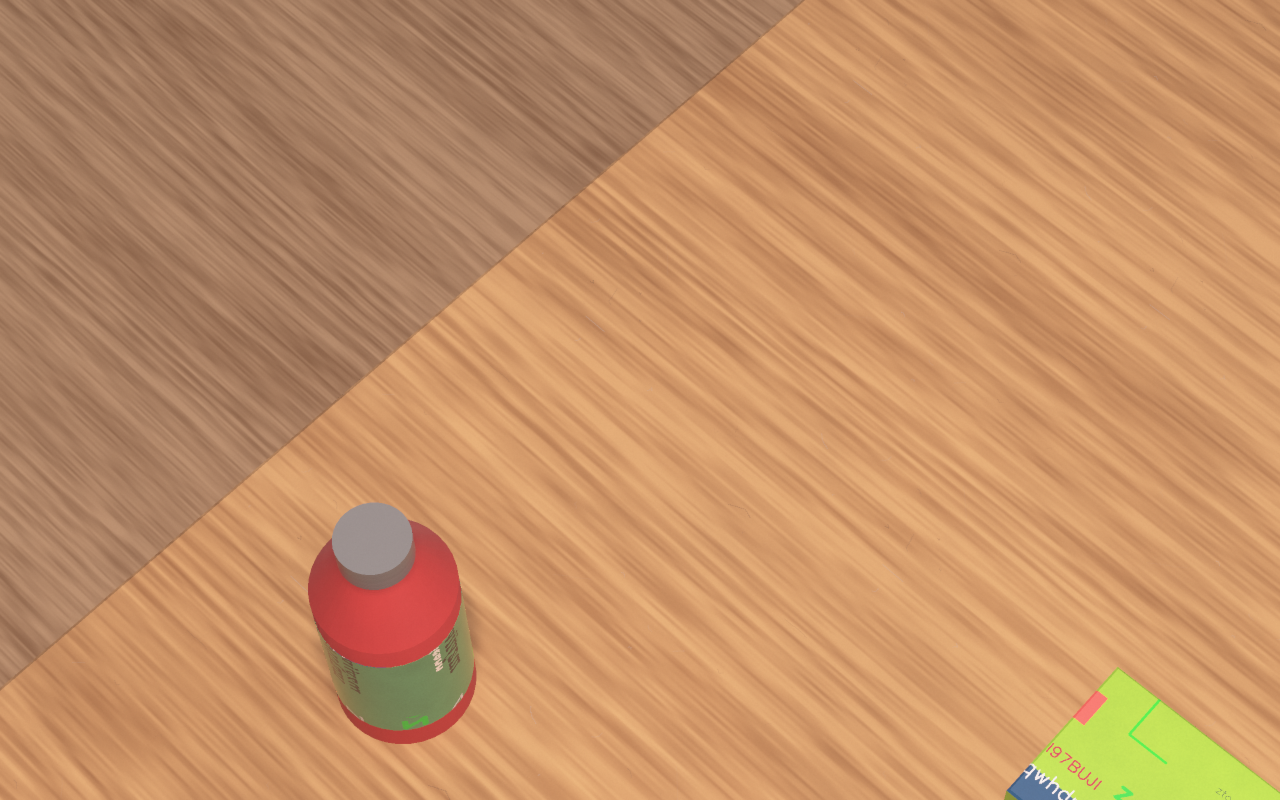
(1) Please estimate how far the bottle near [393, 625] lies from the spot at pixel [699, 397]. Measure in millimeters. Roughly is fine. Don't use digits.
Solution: two hundred seventeen millimetres
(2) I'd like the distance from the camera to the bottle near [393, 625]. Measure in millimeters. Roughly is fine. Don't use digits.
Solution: one thousand twenty-two millimetres
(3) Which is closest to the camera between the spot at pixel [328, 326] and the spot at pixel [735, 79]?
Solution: the spot at pixel [735, 79]
